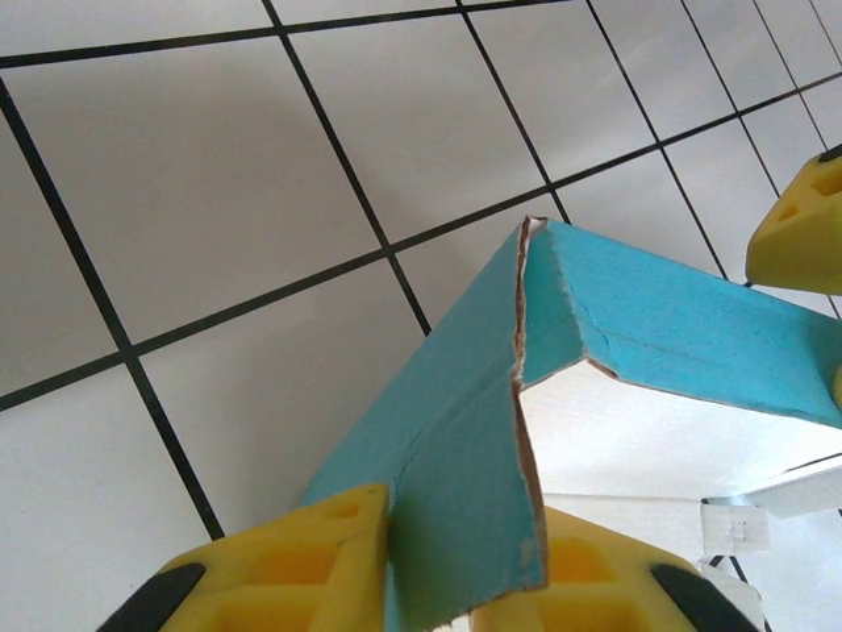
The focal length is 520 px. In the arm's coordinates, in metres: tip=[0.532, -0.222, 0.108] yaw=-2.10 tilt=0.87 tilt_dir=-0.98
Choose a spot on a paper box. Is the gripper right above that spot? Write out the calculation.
Paper box: pixel (632, 310)
Going straight down, the gripper lands at: (296, 496)
Error right in the image: about 0.021 m
Error up in the image: about 0.031 m
Image right, in the arm's axes = (cos(yaw), sin(yaw)) = (cos(-2.10), sin(-2.10)) = (-0.505, -0.863)
Image up, in the arm's axes = (-sin(yaw), cos(yaw)) = (0.863, -0.505)
Move = error right * image right + error up * image up = 0.021 * (-0.505, -0.863) + 0.031 * (0.863, -0.505) = (0.016, -0.034) m
New position = tip + move = (0.532, -0.222) + (0.016, -0.034) = (0.548, -0.256) m
Distance to move = sqrt(0.016^2 + (-0.034)^2) = 0.038 m
Lined up (within 0.02 m)? 0.038 >= 0.02, so no
